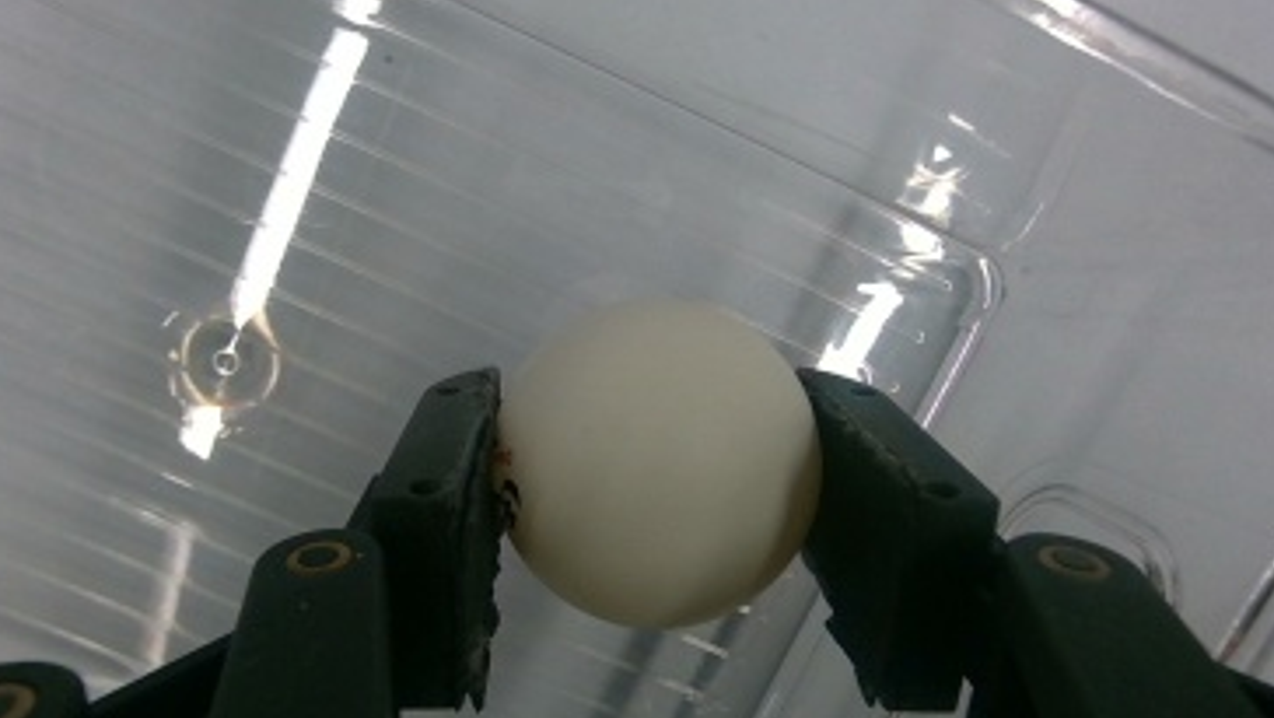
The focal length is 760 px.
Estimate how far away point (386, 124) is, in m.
0.140
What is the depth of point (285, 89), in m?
0.139
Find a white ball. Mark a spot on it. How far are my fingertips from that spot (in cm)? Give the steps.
Where the fingertips would meet: pixel (646, 432), depth ≈ 11.4 cm
White ball: pixel (659, 464), depth ≈ 7.2 cm
Forward = object depth - fingertip depth = 7.2 - 11.4 = -4.2 cm
Right of the fingertips ≈ -0.2 cm
Down from the fingertips ≈ 0.0 cm
Straight-line distance = √(forward² + right² + down²) = √((-4.2)² + (-0.2)² + 0.0²) = 4.2 cm
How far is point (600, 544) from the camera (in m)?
0.073
